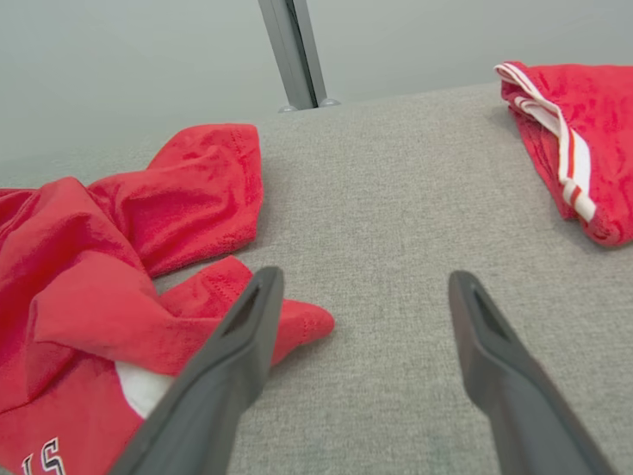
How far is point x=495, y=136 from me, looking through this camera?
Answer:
29.0 cm
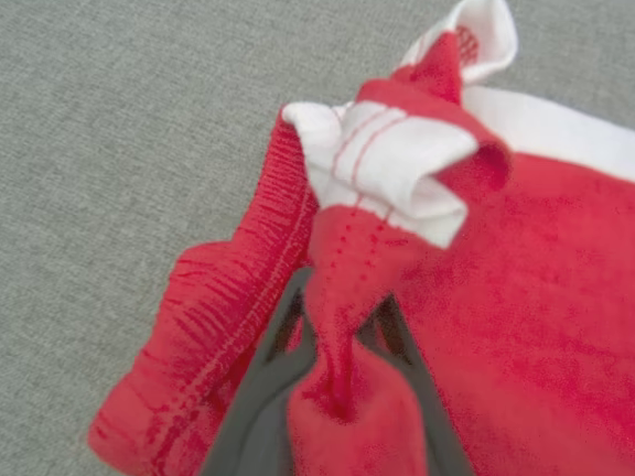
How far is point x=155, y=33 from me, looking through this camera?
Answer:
19.7 cm
